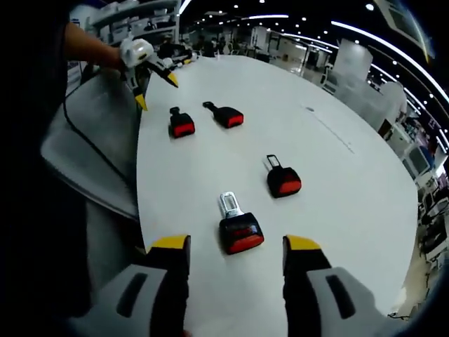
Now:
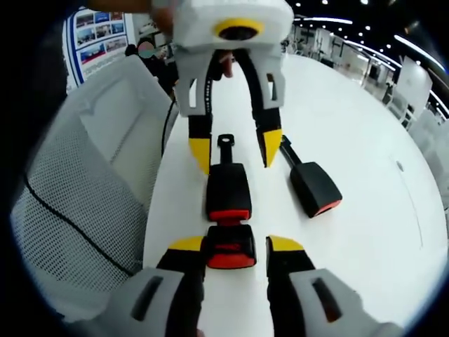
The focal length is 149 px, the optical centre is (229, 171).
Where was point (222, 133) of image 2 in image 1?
[172, 106]
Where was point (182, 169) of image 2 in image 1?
[153, 125]
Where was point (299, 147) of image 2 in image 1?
[219, 105]
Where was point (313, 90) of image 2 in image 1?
[235, 77]
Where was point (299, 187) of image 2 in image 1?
[218, 116]
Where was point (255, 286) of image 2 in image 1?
[204, 158]
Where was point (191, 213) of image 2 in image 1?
[163, 138]
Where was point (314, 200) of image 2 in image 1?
[225, 117]
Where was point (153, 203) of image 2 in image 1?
[139, 142]
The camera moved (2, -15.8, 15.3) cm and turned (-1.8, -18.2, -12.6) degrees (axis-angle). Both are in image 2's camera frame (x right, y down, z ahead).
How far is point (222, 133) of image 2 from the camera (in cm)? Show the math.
In image 1: (172, 106)
Lens distortion: too large to triangulate
Depth ≈ 27.1 cm
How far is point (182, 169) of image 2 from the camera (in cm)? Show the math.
In image 1: (153, 125)
Lens distortion: too large to triangulate
Depth ≈ 22.3 cm
